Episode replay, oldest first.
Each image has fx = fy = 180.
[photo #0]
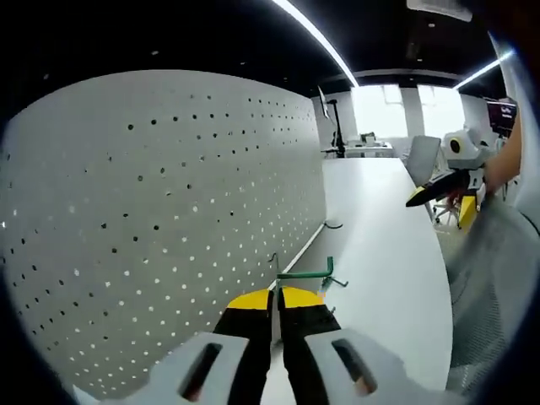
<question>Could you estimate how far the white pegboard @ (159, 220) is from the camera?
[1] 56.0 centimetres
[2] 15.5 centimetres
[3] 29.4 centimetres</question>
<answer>[2]</answer>
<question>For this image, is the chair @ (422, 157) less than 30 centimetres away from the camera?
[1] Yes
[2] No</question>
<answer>[2]</answer>
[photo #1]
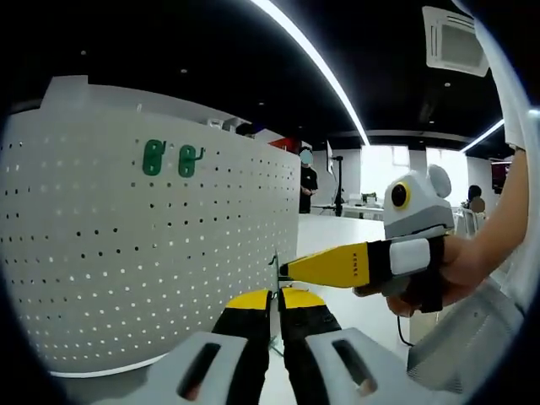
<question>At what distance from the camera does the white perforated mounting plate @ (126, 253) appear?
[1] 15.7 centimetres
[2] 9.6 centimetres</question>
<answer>[1]</answer>
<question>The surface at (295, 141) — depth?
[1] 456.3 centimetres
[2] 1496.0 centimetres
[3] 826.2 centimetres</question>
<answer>[1]</answer>
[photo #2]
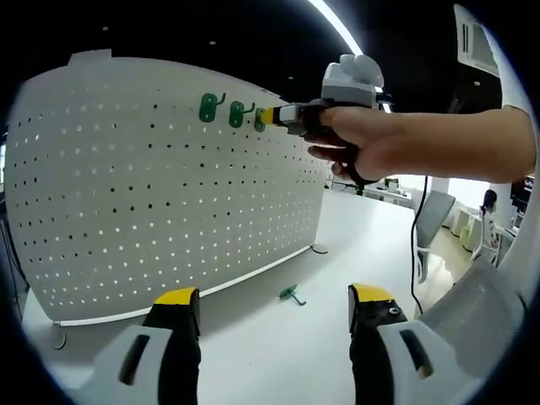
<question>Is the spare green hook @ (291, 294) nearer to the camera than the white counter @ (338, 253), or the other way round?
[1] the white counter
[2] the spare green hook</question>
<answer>[2]</answer>
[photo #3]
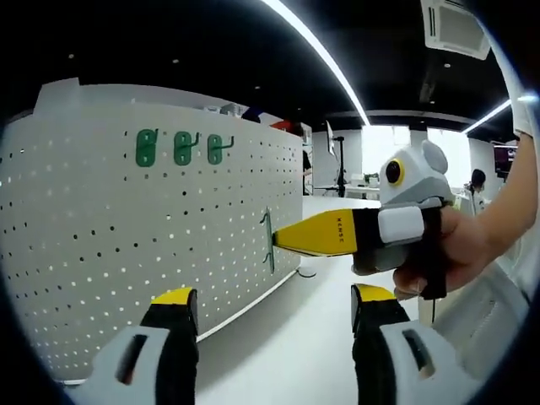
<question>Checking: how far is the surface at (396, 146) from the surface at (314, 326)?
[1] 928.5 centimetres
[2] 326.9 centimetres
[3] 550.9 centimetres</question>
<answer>[3]</answer>
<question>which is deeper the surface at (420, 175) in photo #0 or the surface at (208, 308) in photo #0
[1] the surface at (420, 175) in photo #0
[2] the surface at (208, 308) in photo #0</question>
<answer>[1]</answer>
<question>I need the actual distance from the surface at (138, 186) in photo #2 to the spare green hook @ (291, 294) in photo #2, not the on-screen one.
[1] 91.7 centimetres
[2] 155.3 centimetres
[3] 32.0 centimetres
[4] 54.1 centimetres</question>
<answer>[3]</answer>
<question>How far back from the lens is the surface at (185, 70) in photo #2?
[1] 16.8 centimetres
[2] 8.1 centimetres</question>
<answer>[1]</answer>
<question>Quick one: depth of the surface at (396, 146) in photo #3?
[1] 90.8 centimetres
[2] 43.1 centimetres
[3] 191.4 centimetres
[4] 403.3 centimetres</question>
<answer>[4]</answer>
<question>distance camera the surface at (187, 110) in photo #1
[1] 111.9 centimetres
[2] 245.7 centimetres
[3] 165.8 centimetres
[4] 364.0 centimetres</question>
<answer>[2]</answer>
